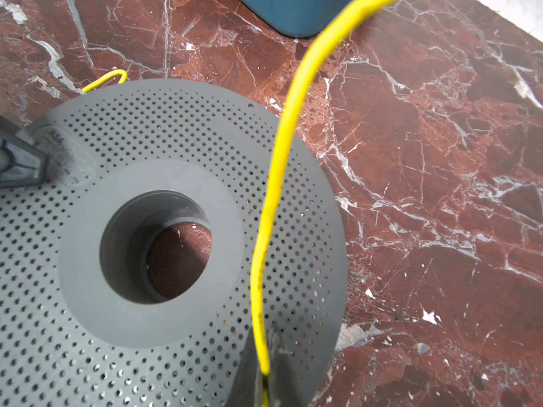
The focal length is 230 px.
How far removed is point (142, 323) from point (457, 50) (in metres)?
0.42

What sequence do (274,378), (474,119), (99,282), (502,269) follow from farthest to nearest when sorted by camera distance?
(474,119)
(502,269)
(99,282)
(274,378)

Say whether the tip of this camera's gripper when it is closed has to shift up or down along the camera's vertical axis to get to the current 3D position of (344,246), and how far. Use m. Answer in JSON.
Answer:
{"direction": "up", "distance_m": 0.029}

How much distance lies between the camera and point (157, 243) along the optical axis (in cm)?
17.7

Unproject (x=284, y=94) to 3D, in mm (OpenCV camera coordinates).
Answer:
(13, -107, 242)

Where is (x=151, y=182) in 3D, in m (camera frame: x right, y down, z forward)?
(-0.067, -0.011, 0.124)

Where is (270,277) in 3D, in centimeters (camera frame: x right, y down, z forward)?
(-0.1, 3.5, 11.6)

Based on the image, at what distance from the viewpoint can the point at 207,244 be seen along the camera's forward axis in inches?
7.17

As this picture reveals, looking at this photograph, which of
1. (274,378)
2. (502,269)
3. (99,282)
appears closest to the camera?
(274,378)

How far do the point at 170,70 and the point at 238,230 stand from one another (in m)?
0.20

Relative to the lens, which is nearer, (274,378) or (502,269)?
(274,378)

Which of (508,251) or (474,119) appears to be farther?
(474,119)

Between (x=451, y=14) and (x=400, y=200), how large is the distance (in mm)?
283

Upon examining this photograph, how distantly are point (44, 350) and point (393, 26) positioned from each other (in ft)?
1.38

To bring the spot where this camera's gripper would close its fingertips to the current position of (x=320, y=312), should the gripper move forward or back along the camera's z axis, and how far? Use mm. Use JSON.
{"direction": "forward", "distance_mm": 20}

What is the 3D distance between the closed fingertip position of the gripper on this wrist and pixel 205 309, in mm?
30

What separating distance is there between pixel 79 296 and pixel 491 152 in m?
0.36

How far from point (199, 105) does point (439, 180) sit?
230 millimetres

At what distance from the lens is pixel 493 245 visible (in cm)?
21.6

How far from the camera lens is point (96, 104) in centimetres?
13.4

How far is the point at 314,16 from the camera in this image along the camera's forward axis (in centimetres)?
24.2

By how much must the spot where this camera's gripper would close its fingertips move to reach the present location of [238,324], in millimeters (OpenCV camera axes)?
(-11, 2, 13)

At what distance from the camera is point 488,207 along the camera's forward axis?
0.23m

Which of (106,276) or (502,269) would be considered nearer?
(106,276)

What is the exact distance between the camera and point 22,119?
19.5cm

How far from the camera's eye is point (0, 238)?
0.10 metres

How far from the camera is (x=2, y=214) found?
0.11 metres
